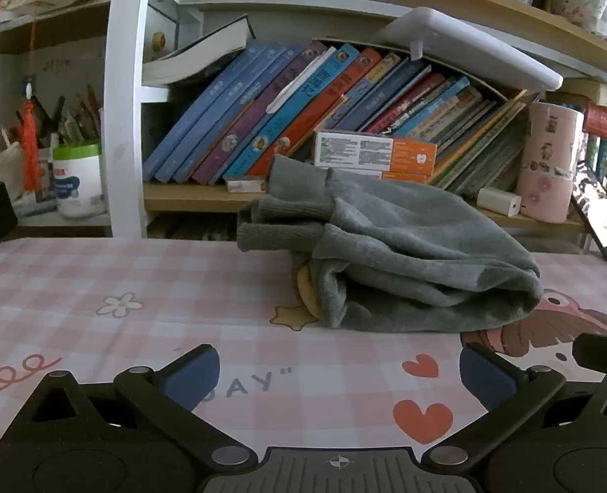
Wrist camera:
1. Assess if the pink checked table mat at (91, 292) is at a larger distance from the camera than the grey knit garment at (390, 252). Answer yes or no.
yes
2. Find the depth of point (228, 6).
48.3 cm
3. What is the Euclidean distance between the grey knit garment at (390, 252) and the pink checked table mat at (91, 292)?
24.9 cm
4. distance point (228, 6) and point (103, 240)
38.9 cm
